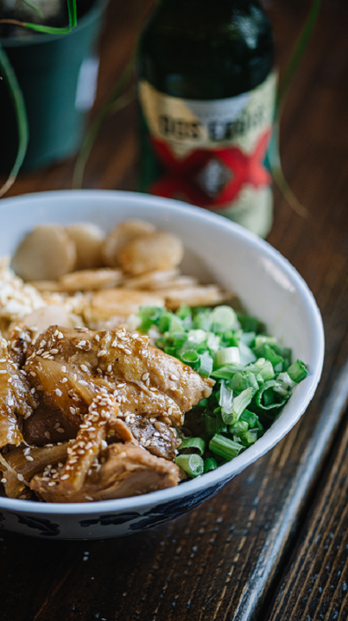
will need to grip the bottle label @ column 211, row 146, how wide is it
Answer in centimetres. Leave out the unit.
7.3

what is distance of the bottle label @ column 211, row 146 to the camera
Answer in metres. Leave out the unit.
0.430

